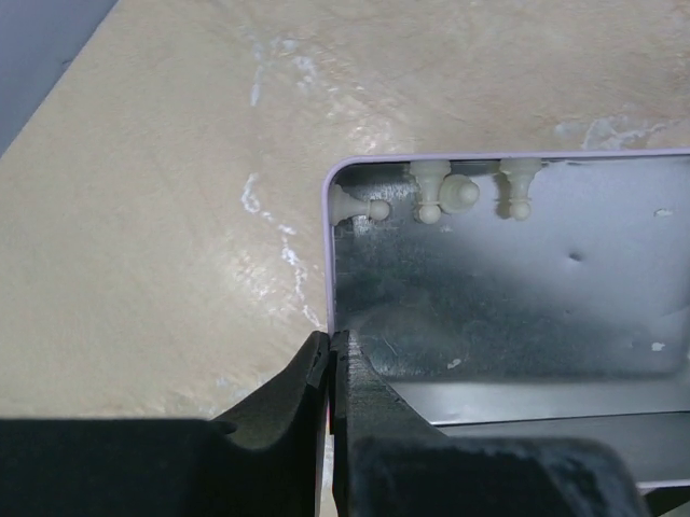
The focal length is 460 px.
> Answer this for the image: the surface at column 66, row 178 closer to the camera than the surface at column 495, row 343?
No
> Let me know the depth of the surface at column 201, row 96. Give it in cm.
The camera is 22.1 cm from the surface at column 201, row 96.
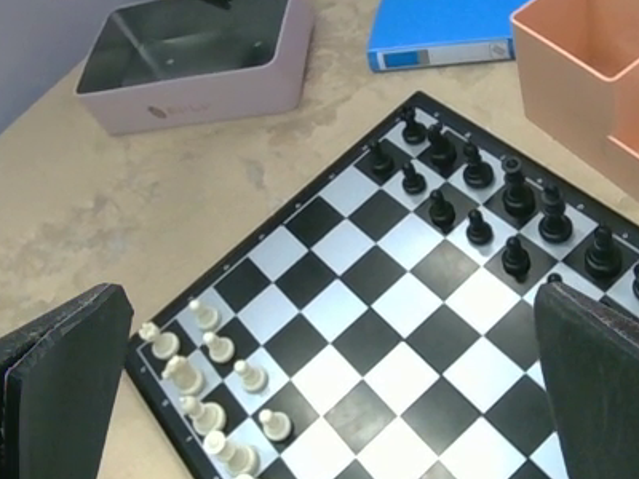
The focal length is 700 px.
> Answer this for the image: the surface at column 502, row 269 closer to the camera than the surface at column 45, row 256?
Yes
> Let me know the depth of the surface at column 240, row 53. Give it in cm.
The camera is 58.6 cm from the surface at column 240, row 53.
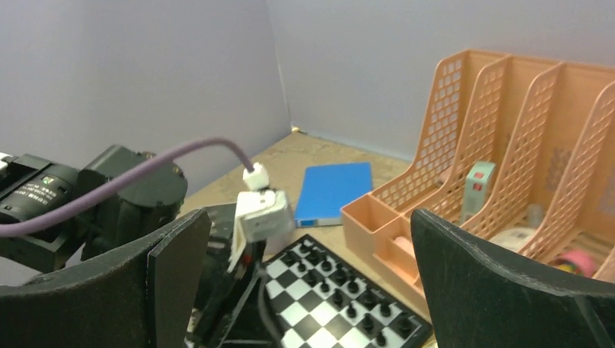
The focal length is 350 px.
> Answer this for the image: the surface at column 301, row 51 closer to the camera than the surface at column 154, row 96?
No
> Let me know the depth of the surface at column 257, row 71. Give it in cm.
The camera is 96.2 cm from the surface at column 257, row 71.
